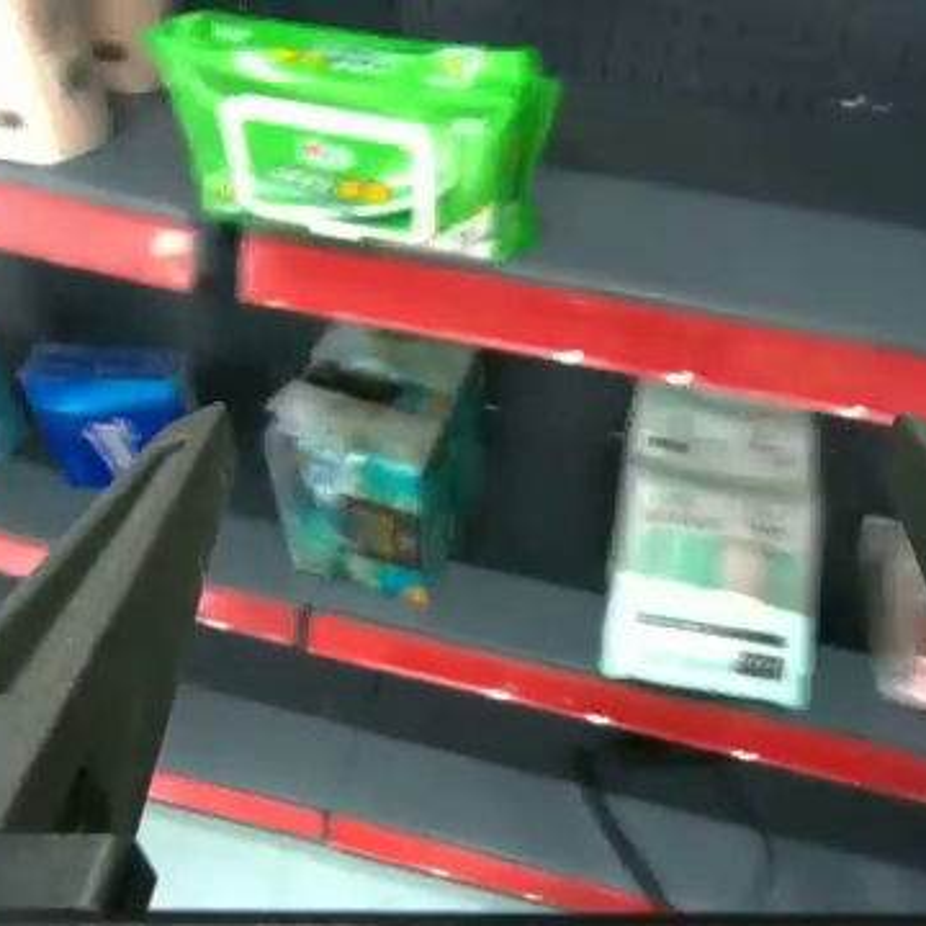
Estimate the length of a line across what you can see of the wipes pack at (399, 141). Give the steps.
Physical span ~ 19.5 cm
Edge pixels: (179, 115), (536, 158)
Apparent span = sqrt((536 - 179)**2 + (158 - 115)**2) = 360 px
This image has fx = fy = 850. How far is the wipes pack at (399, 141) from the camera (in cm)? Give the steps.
Distance = focal length * physical span / apparent span = 850 * 19.5 / 360 = 46.0 cm
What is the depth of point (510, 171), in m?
0.449
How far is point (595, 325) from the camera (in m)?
0.482
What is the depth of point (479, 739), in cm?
110.3
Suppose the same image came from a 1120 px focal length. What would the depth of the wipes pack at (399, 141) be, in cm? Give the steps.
Distance = focal length * physical span / apparent span = 1120 * 19.5 / 360 = 60.7 cm
